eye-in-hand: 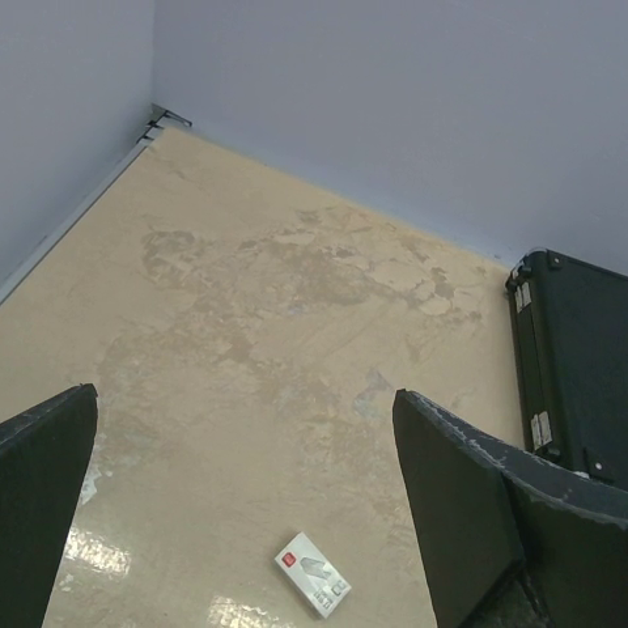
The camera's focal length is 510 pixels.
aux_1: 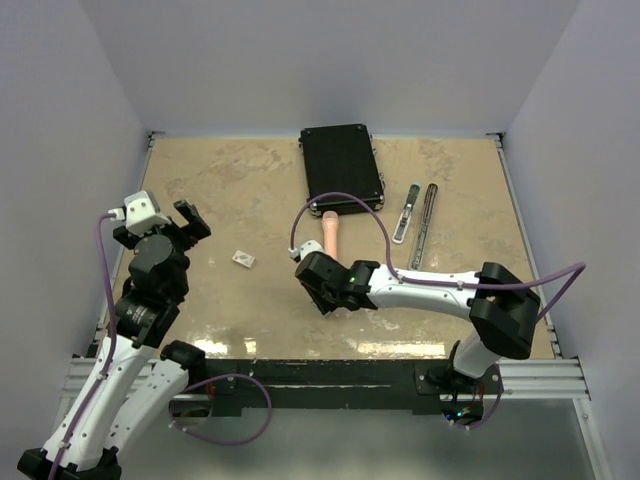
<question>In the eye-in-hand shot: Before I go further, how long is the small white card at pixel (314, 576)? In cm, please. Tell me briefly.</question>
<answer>Taking its longest dimension, the small white card at pixel (314, 576) measures about 5.4 cm.</answer>
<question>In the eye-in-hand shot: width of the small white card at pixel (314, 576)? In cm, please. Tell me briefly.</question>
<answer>The real width of the small white card at pixel (314, 576) is roughly 3.0 cm.</answer>
